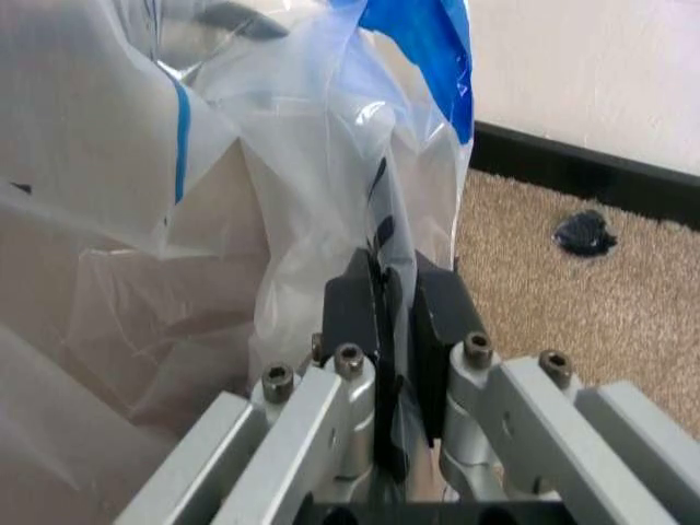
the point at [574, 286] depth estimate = 37.9 centimeters
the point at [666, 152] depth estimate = 35.2 centimeters
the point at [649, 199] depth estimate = 38.5 centimeters
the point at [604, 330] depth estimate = 35.7 centimeters
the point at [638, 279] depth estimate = 37.3 centimeters
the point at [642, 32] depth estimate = 29.9 centimeters
